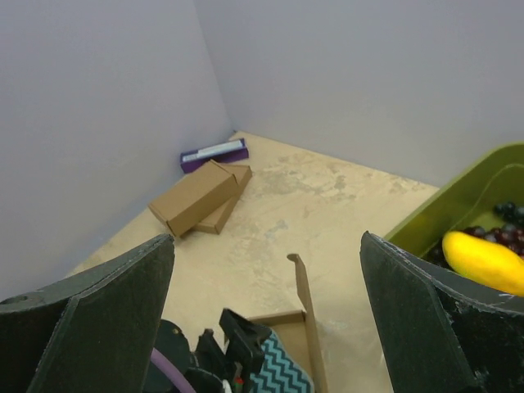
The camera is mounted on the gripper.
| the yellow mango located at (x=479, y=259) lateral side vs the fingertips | Right |
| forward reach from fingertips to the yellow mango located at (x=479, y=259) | 13 cm |
